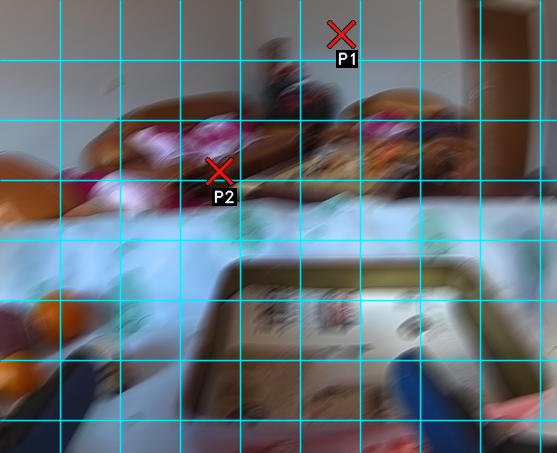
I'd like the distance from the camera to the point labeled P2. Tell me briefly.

Roughly 237cm from the viewpoint.

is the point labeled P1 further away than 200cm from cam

Yes

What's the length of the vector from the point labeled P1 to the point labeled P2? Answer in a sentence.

They're about 289cm apart.

